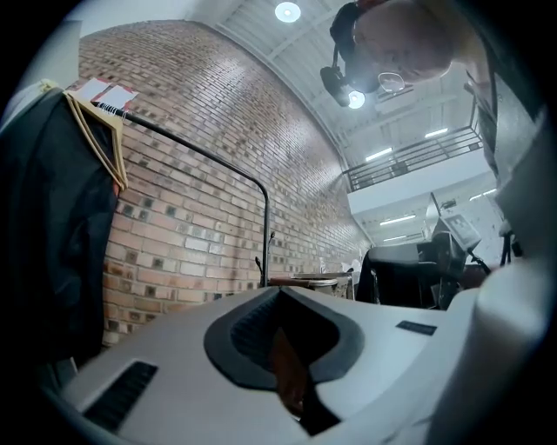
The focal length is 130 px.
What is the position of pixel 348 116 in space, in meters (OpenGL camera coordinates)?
(2.555, 3.917, -3.816)

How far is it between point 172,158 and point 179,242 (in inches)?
17.69

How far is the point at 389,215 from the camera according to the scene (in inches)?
140.64

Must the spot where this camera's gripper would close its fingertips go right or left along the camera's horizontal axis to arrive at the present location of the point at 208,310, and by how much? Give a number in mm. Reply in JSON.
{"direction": "left", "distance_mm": 53}

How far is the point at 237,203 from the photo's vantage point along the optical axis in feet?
2.641

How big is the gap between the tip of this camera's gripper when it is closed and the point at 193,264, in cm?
61.6

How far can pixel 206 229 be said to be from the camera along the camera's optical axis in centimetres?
62.9

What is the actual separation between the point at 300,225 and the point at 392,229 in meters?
5.570

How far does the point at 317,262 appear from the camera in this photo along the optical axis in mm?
1373

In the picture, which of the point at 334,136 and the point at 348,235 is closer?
the point at 348,235

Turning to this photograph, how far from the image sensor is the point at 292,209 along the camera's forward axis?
4.107 feet

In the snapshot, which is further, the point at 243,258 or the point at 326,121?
the point at 326,121

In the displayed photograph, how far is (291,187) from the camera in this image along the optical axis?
4.374ft

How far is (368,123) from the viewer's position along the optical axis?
12.761 feet

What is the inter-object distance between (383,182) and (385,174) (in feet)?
1.024

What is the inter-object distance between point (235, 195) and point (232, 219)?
16.6 cm

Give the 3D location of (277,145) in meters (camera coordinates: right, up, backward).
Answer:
(-0.031, 0.842, -1.336)

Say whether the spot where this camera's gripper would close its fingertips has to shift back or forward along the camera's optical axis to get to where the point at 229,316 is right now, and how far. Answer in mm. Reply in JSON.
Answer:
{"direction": "back", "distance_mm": 46}

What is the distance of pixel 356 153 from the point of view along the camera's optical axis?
4.968m

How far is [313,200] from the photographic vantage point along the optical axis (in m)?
1.653

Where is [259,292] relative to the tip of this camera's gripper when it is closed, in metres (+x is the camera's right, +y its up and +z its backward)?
(-0.024, -0.005, 0.011)

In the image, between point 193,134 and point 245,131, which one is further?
point 245,131

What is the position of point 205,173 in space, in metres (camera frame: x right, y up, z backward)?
(-0.431, 0.281, -0.682)

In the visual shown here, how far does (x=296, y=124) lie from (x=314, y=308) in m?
2.636

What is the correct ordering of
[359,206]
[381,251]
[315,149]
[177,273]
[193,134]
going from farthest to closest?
[359,206]
[315,149]
[193,134]
[177,273]
[381,251]

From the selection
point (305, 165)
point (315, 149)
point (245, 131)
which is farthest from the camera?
point (315, 149)

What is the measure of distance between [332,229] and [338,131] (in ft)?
15.189
